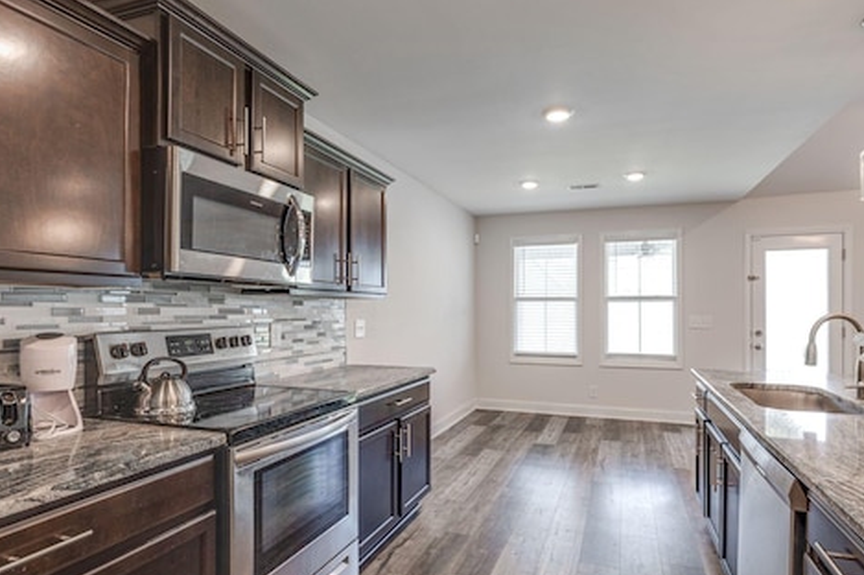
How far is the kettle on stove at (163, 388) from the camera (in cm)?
179.7
